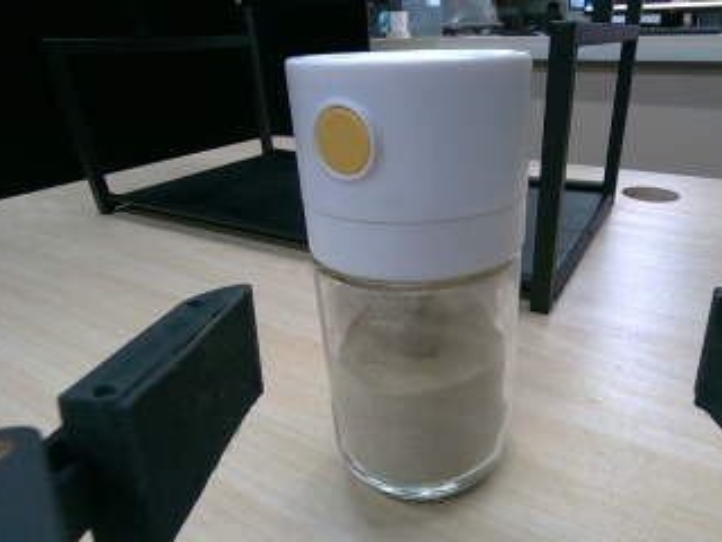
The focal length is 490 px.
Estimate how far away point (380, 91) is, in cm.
9.4
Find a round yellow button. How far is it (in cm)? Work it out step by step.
Position in the image: (341, 138)
Edge pixels: (344, 107), (344, 175)
Size in pixels = 175 - 107 = 68 px
True size ~ 1.4 cm
Depth = focal length * true size / size in pixels = 490 * 1.4 / 68 = 10.1 cm
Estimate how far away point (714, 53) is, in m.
1.24
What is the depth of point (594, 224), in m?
0.35
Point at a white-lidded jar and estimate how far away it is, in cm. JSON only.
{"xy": [411, 118], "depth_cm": 9.6}
